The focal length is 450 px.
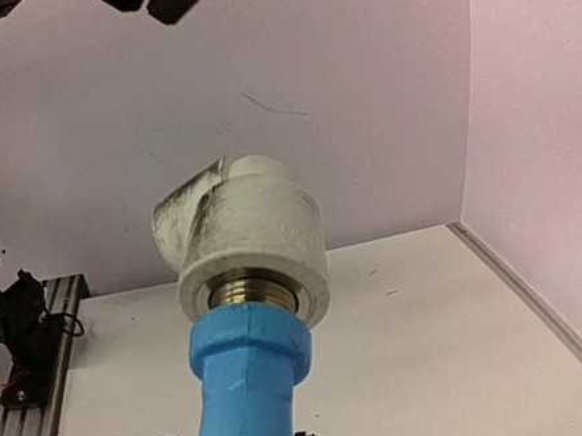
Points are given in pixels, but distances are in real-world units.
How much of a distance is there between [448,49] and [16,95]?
0.72 m

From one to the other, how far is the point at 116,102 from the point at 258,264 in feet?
2.04

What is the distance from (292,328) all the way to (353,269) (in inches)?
27.08

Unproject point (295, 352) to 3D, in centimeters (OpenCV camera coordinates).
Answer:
(0.1, 2.8, 9.3)

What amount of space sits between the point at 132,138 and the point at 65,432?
44.3cm

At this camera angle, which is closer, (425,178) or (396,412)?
(396,412)

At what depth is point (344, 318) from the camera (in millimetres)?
662

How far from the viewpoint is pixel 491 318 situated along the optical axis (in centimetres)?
63.0

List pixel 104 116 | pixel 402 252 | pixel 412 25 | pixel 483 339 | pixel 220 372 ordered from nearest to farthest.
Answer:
pixel 220 372 → pixel 483 339 → pixel 104 116 → pixel 412 25 → pixel 402 252

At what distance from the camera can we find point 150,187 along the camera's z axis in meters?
0.71

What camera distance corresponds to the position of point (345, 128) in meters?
0.75

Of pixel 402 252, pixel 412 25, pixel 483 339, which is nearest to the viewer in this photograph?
pixel 483 339

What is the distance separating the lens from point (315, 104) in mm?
720

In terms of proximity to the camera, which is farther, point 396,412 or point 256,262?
point 396,412

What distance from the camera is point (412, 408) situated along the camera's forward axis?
0.51 m

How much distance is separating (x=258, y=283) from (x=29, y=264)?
76.8cm

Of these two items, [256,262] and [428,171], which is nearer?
[256,262]

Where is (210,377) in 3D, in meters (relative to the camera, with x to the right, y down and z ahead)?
(-0.016, 0.032, 0.087)

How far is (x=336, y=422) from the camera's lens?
500 millimetres

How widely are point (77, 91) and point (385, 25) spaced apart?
1.630 feet

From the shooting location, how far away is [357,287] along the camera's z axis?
0.73 metres

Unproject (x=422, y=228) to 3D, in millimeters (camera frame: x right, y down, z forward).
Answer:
(264, 20, 891)

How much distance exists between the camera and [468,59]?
2.465 feet
